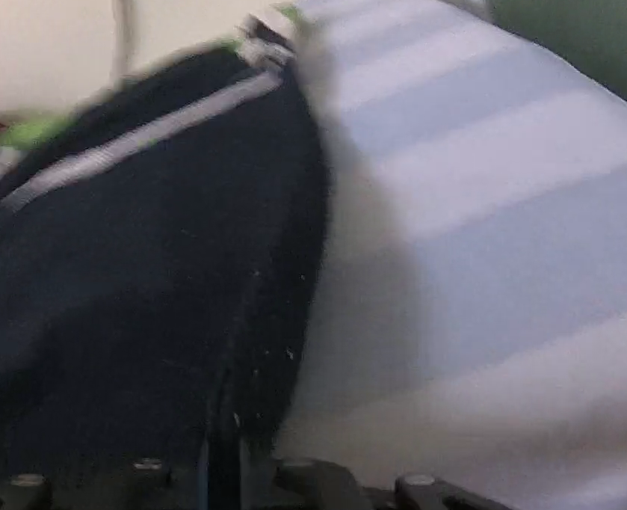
<question>Any idea how far point column 96, row 72 is from point column 134, row 64?
(a) 101 millimetres (b) 48 millimetres (c) 214 millimetres (d) 451 millimetres</question>
<answer>b</answer>
<question>Looking at this photo, what's the depth of point column 561, row 4?
(a) 208 millimetres (b) 404 millimetres (c) 107 millimetres (d) 783 millimetres</question>
<answer>b</answer>
<question>How far back from the lens is point column 96, row 72?
(a) 620 millimetres (b) 2174 millimetres (c) 941 millimetres (d) 1430 millimetres</question>
<answer>a</answer>
<question>Depth of point column 134, row 64 from the viewer?
(a) 2817 millimetres (b) 1324 millimetres (c) 5993 millimetres (d) 622 millimetres</question>
<answer>d</answer>
<question>Find which of point column 267, row 1 and point column 462, row 509 lies farther from the camera.
(a) point column 267, row 1 (b) point column 462, row 509</question>
<answer>a</answer>
<question>Tell me the distance from the camera to point column 415, row 490.
(a) 33 millimetres (b) 84 millimetres (c) 52 millimetres</question>
<answer>b</answer>
<question>What's the depth to point column 42, row 496?
(a) 144 millimetres (b) 73 millimetres</question>
<answer>b</answer>
